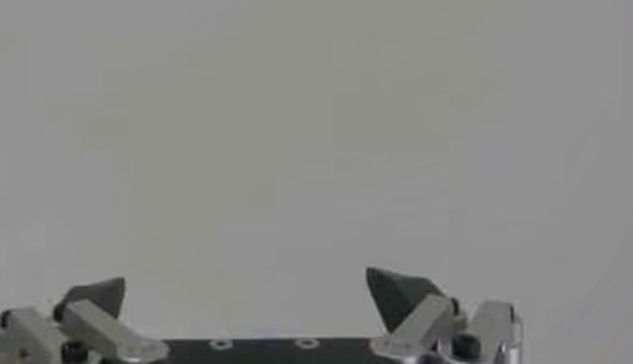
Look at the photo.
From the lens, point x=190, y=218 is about 51.3 cm away.
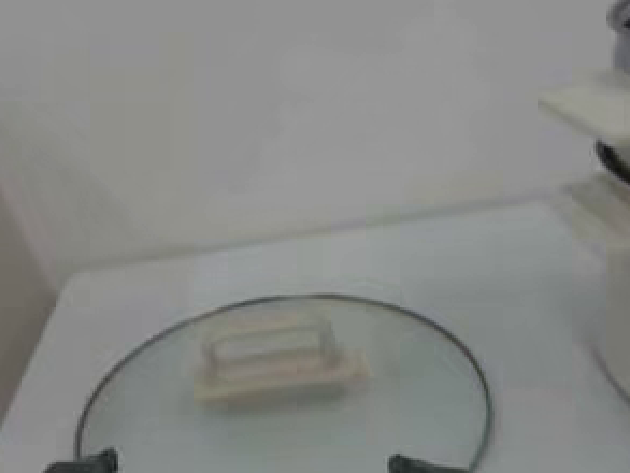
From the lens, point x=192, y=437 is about 45.9 cm away.
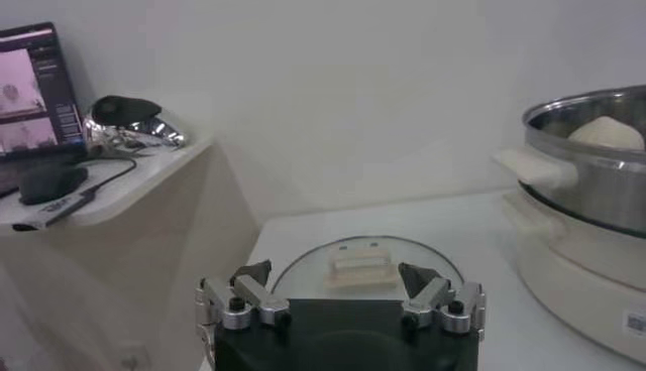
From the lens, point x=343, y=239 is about 60.8 cm away.
